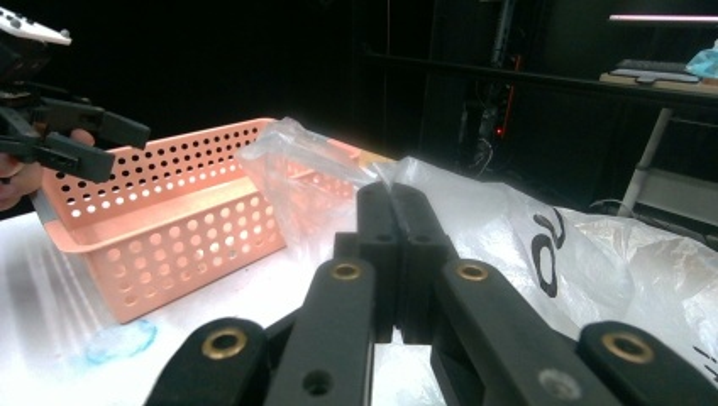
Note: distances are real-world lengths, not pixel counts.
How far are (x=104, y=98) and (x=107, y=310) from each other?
0.890 metres

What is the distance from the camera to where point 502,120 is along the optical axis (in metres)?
1.903

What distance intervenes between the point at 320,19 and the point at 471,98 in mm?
905

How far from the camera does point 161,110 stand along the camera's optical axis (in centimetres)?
107.9

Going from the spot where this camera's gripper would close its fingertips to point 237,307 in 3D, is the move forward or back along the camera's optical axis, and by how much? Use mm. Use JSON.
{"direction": "forward", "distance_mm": 204}

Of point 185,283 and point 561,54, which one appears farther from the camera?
point 561,54

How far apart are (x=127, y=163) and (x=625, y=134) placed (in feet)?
5.387

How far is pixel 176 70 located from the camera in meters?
1.079

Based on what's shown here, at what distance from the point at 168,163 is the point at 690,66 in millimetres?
1331

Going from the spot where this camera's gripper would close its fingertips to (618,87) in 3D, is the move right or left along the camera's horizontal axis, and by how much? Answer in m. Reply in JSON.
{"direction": "right", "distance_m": 0.624}

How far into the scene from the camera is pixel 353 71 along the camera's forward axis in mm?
1422

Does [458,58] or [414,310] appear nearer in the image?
[414,310]

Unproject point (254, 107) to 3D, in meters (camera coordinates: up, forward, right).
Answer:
(0.348, 1.339, -0.377)

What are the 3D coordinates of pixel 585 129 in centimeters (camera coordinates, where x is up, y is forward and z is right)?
(31.0, 154.6, 95.8)

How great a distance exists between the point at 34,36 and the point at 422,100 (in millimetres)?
1263

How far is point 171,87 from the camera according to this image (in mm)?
1081

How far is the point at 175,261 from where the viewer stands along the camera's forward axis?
30.7 cm

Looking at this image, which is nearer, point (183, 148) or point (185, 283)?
point (185, 283)

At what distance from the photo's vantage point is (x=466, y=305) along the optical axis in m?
0.063

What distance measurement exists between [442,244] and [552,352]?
0.106 feet

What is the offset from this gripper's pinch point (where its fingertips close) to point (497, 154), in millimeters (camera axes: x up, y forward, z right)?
(259, 1817, 718)

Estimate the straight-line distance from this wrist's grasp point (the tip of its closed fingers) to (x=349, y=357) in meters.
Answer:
0.063

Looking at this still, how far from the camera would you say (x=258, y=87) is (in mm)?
1324

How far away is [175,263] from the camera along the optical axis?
0.307 m

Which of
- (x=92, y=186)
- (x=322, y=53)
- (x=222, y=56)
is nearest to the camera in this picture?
(x=92, y=186)

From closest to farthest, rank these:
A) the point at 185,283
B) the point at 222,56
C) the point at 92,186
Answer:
the point at 185,283 < the point at 92,186 < the point at 222,56

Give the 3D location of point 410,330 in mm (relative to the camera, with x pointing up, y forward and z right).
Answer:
(-29, 84, 12)
